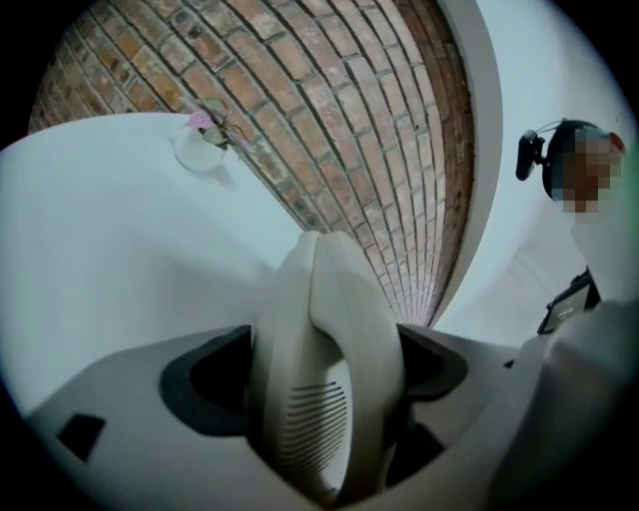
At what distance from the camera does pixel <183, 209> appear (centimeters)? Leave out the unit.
10.8
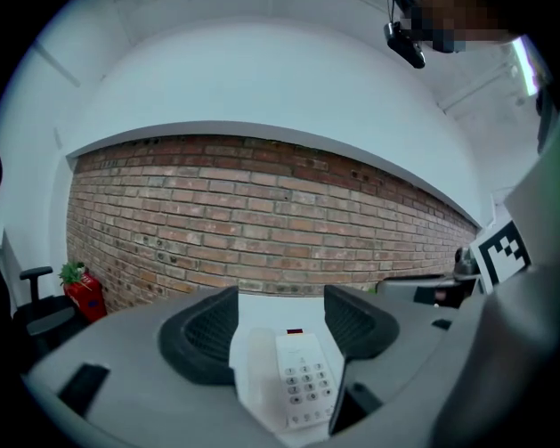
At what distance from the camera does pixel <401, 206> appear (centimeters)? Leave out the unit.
64.7
